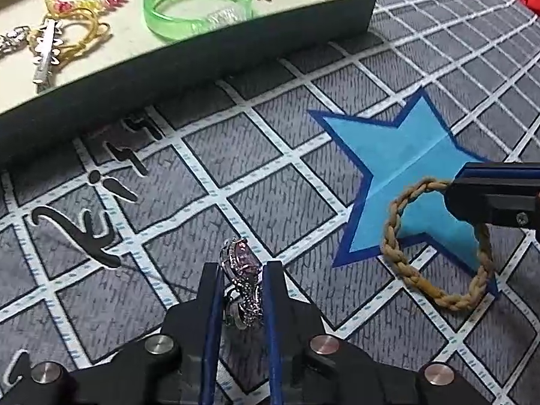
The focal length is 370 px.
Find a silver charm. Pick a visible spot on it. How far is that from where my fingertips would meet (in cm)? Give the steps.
Where the fingertips would meet: at (243, 275), depth ≈ 13.1 cm
Silver charm: at (245, 297), depth ≈ 12.6 cm
Ahead = object depth − fingertip depth = 12.6 − 13.1 = -0.5 cm
Right of the fingertips ≈ 0.0 cm
Down from the fingertips ≈ 0.7 cm
Straight-line distance = √(ahead² + right² + down²) = √((-0.5)² + 0.0² + 0.7²) = 0.9 cm
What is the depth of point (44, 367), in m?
0.064
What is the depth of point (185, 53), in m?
0.179
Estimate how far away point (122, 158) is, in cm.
17.4
